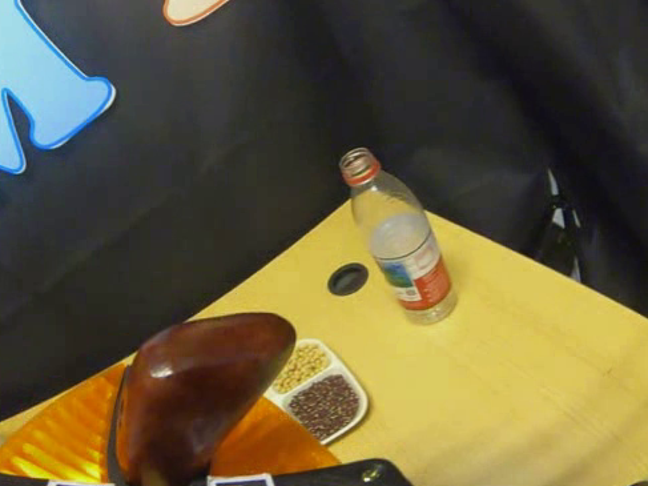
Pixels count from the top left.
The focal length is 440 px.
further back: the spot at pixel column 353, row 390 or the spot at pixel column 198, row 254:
The spot at pixel column 198, row 254.
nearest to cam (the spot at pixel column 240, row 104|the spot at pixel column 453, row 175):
The spot at pixel column 240, row 104.
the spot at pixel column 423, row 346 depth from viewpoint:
416 millimeters.
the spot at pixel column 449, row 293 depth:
420 millimeters.
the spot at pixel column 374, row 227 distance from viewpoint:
359 millimeters.
